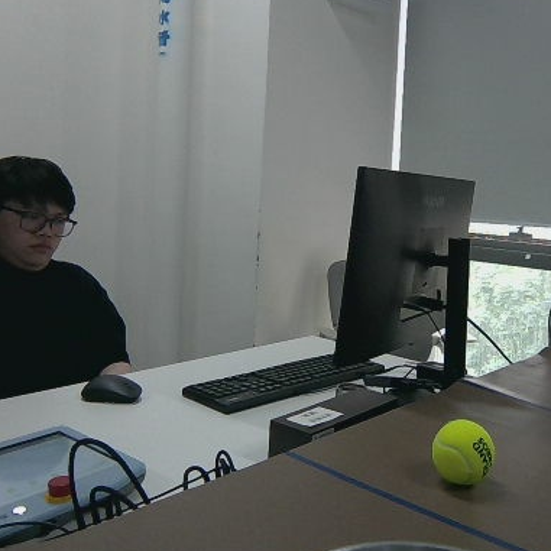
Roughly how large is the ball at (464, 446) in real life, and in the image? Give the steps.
Actual size ≈ 6.7 cm
Edge pixels: (464, 420), (464, 485)
Size in the image = 485 − 420 = 65 px
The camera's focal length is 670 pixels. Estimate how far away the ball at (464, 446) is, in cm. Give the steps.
Distance = focal length × actual size ÷ size in the image = 670 × 6.7 ÷ 65 = 69.1 cm
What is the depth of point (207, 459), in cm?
99.6
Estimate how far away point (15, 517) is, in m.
0.742
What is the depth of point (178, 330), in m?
2.622
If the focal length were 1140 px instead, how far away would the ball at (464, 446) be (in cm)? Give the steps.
Distance = focal length × actual size ÷ size in the image = 1140 × 6.7 ÷ 65 = 117.5 cm
